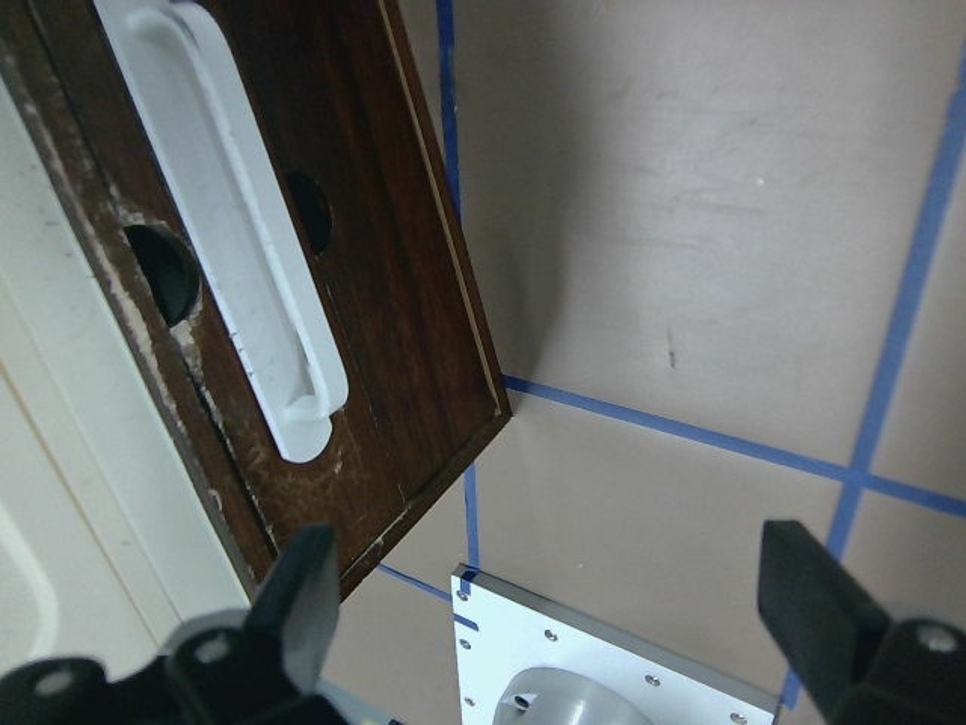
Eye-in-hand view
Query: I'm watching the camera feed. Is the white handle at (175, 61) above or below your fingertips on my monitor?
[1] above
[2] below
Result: [1] above
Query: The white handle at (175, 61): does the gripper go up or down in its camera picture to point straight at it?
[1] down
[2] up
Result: [2] up
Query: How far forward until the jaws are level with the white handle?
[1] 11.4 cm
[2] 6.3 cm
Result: [1] 11.4 cm
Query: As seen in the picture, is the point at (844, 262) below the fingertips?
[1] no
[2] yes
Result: [1] no
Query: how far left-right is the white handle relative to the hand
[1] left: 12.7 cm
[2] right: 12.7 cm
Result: [1] left: 12.7 cm
